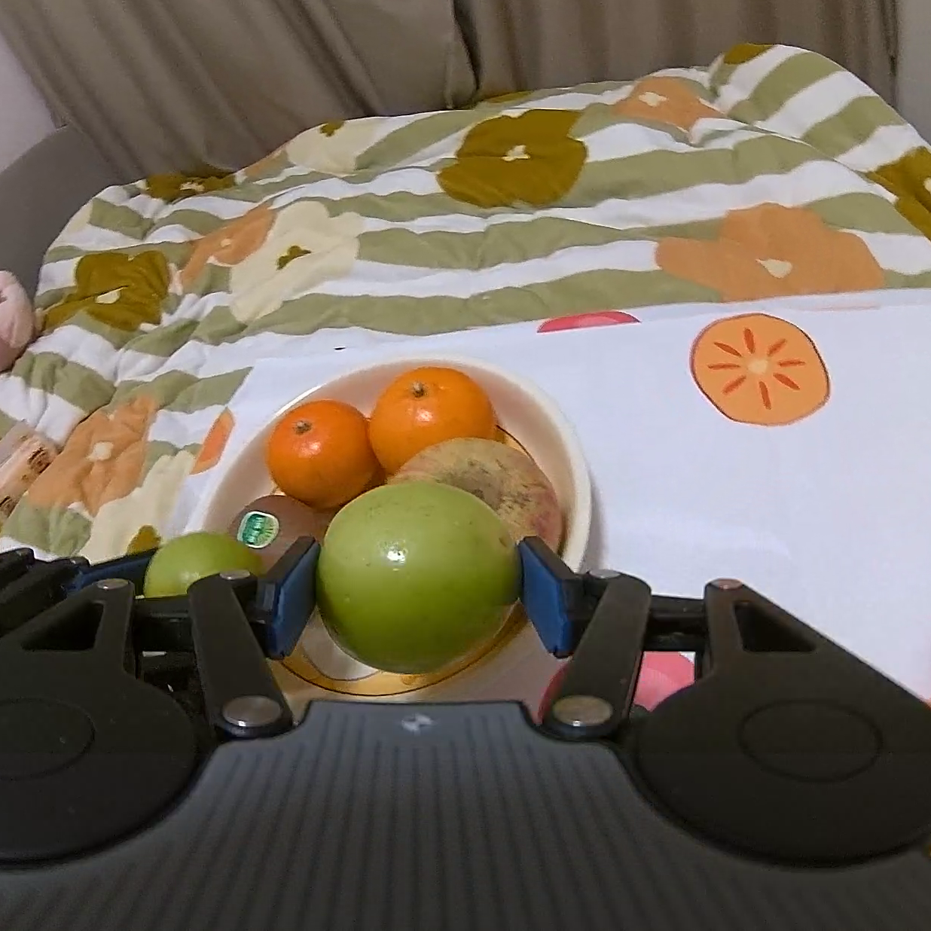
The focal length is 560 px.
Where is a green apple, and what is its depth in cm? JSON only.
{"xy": [419, 572], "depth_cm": 11.7}
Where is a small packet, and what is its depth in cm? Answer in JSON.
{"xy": [1, 477], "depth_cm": 66.7}
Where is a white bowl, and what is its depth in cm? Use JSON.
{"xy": [524, 409], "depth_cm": 27.0}
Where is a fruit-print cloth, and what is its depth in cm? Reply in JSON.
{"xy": [758, 174], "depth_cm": 60.7}
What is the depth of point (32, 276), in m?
1.039
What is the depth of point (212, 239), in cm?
104.0
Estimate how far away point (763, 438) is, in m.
0.241
